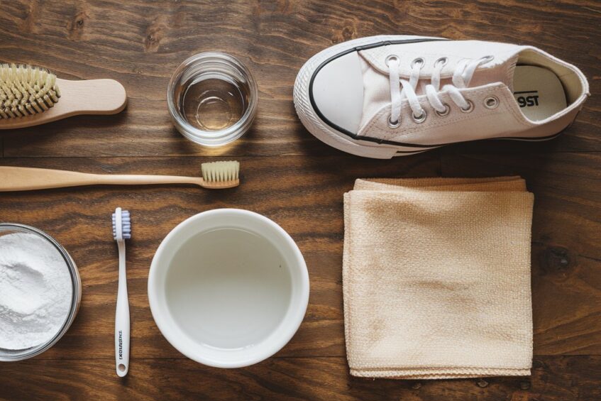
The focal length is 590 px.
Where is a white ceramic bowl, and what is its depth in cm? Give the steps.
Pixel: (228, 287)
Opposite edges: (149, 279), (307, 296)
Span in pixels = √((307 - 149)² + (296 - 279)²) = 159 px
Real span ≈ 14.2 cm
Depth = focal length × real span / span in pixels = 590 × 14.2 / 159 = 52.7 cm
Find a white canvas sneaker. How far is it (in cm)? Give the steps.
Pixel: (433, 94)
Opposite edges: (294, 96), (588, 90)
Span in pixels = √((588 - 294)² + (96 - 90)²) = 294 px
Real span ≈ 28.7 cm
Depth = focal length × real span / span in pixels = 590 × 28.7 / 294 = 57.6 cm
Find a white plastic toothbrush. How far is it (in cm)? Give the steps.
Pixel: (121, 294)
Opposite edges: (120, 208), (123, 376)
Span in pixels = √((123 - 120)² + (376 - 208)²) = 168 px
Real span ≈ 16.2 cm
Depth = focal length × real span / span in pixels = 590 × 16.2 / 168 = 56.9 cm
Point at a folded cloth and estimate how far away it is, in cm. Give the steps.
Pixel: (438, 278)
Opposite edges: (438, 378), (439, 178)
Span in pixels = √((439 - 438)² + (378 - 178)²) = 200 px
Real span ≈ 19.9 cm
Depth = focal length × real span / span in pixels = 590 × 19.9 / 200 = 58.7 cm
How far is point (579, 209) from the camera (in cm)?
59.9
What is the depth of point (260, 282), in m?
0.53
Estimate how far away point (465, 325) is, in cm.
58.3
